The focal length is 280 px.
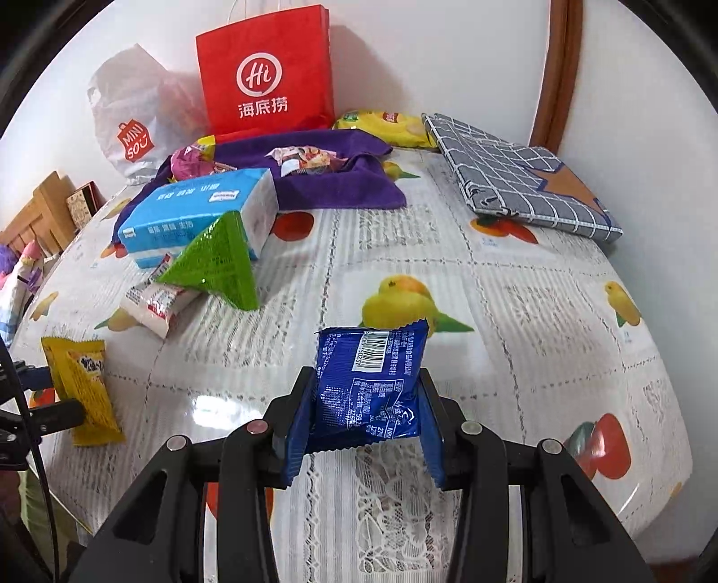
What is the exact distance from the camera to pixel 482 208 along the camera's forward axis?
10.17 inches

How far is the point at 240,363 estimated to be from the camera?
161 mm

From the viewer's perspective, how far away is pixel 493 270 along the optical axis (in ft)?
0.724

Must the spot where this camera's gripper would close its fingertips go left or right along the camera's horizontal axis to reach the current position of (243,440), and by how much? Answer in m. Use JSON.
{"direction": "left", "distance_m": 0.037}

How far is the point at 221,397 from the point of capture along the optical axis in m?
0.145

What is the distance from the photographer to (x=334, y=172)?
0.950 ft

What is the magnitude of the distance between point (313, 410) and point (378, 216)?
0.218 metres

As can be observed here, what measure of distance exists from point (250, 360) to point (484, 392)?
0.148 meters

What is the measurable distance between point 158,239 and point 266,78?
13.10 inches

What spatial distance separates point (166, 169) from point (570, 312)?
58.0 cm

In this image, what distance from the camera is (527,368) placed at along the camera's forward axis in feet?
0.526

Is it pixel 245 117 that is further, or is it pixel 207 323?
pixel 245 117

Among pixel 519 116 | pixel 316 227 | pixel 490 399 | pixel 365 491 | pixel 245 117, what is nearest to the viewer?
pixel 365 491

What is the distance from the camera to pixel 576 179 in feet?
1.098

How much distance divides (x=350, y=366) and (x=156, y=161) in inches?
22.85

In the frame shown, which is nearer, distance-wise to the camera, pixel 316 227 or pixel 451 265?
pixel 451 265

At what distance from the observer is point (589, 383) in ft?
0.479

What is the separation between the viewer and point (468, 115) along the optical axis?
1.501 ft

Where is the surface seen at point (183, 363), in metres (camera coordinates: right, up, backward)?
(-0.125, -0.041, -0.158)

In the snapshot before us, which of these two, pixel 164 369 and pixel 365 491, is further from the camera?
pixel 164 369

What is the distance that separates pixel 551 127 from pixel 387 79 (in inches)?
14.50

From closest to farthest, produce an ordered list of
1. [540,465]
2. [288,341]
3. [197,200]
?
[540,465] < [288,341] < [197,200]

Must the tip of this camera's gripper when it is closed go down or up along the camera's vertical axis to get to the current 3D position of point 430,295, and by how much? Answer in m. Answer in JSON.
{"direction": "up", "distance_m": 0.043}

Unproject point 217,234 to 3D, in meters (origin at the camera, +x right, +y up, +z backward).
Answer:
(-0.101, 0.048, -0.165)

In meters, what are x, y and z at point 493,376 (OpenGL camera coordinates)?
(0.082, -0.045, -0.158)

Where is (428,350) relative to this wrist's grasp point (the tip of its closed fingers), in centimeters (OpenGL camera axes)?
(3.9, 0.8, -4.2)

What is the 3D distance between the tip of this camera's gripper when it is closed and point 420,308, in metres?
0.082
